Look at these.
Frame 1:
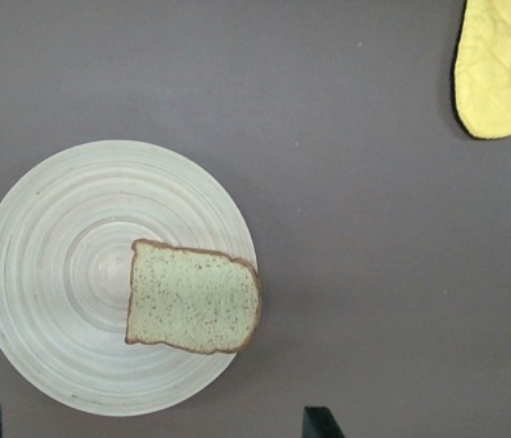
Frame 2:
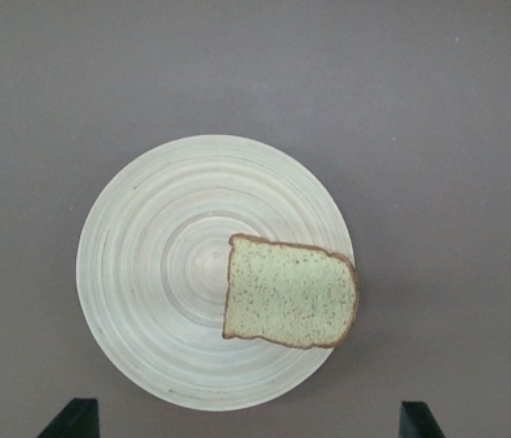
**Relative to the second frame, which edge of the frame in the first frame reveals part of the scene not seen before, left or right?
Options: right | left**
right

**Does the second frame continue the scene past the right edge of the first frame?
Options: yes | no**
no

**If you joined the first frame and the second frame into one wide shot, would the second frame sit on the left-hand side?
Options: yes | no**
yes

